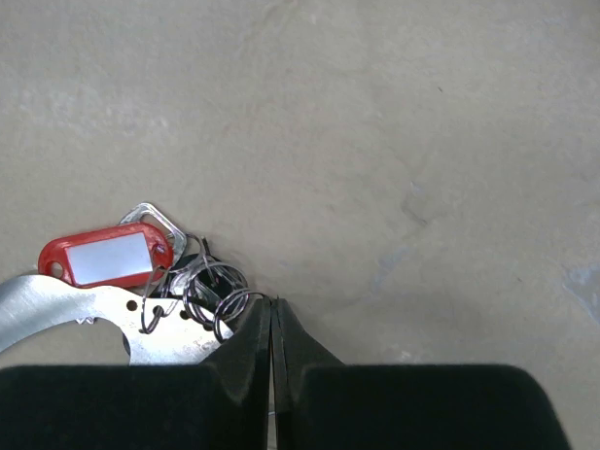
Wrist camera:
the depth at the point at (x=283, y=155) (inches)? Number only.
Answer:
5.7
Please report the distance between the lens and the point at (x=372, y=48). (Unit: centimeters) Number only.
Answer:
14.2
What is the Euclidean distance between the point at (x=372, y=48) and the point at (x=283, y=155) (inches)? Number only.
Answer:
1.8
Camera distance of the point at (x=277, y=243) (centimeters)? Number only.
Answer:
15.0
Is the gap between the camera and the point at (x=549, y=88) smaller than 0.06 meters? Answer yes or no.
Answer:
no
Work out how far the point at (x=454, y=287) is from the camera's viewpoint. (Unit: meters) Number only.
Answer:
0.155
